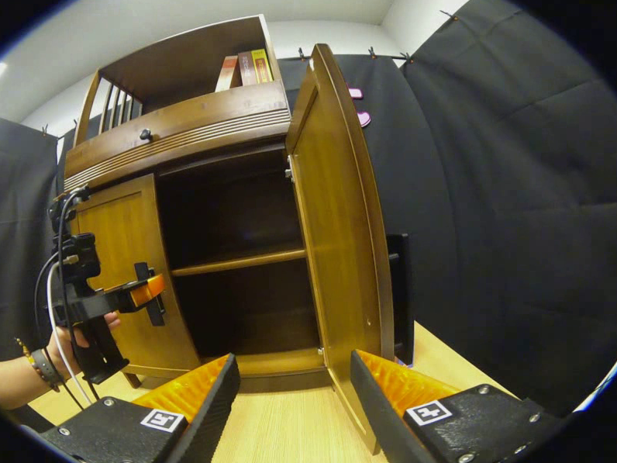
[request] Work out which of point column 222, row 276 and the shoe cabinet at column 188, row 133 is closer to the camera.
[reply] Pretty sure it's the shoe cabinet at column 188, row 133.
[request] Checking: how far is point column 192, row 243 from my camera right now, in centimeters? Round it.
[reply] It's roughly 81 cm from the lens.
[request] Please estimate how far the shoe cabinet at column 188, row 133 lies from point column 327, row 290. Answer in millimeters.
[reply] I get 410 mm.
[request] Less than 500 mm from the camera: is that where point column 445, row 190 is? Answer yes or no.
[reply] No
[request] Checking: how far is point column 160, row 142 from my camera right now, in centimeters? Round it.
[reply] I'd estimate 41 cm.
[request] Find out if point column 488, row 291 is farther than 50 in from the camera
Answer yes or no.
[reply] No
